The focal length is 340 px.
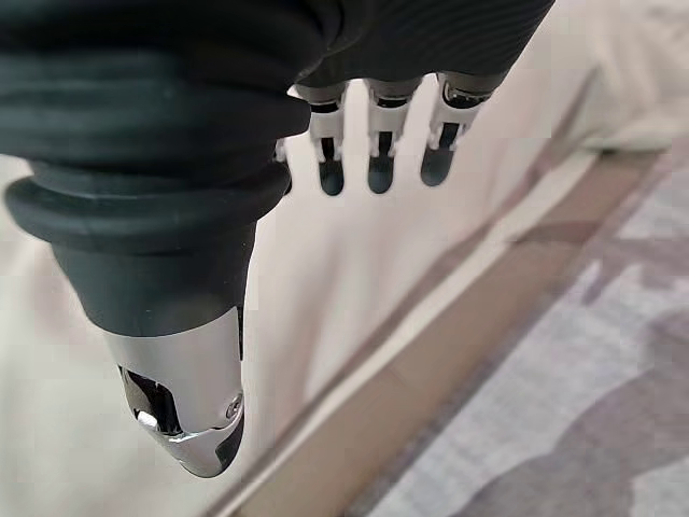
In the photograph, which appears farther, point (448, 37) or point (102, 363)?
point (102, 363)

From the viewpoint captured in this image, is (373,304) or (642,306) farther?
(642,306)

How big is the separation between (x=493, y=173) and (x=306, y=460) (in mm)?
354

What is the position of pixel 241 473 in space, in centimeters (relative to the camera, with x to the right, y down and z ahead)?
(-7.6, 17.3, 30.0)

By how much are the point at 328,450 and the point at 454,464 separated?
0.27 meters

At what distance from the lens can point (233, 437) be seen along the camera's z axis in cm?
9.1

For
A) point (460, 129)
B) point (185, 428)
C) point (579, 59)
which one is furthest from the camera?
point (579, 59)

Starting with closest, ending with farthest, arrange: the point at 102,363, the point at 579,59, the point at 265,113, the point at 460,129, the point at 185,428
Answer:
the point at 265,113 < the point at 185,428 < the point at 460,129 < the point at 102,363 < the point at 579,59

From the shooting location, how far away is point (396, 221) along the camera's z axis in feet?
1.01

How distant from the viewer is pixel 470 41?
76 mm

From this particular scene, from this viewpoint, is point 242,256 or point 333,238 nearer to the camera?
point 242,256

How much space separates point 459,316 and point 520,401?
0.820ft

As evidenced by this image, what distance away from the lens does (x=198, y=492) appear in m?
0.28

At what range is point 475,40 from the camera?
2.98 inches

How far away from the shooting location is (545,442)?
0.52 m

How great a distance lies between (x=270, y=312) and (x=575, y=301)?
56.1 cm

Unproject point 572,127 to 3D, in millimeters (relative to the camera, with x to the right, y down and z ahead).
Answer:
(282, -171, 395)

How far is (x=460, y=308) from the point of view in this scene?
1.328 feet

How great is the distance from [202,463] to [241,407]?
0.02 m

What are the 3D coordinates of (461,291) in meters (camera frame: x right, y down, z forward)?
(0.159, 0.019, 0.407)

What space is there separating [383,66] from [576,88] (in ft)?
1.37

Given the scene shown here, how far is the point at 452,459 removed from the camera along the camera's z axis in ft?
1.69

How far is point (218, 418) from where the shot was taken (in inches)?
3.24
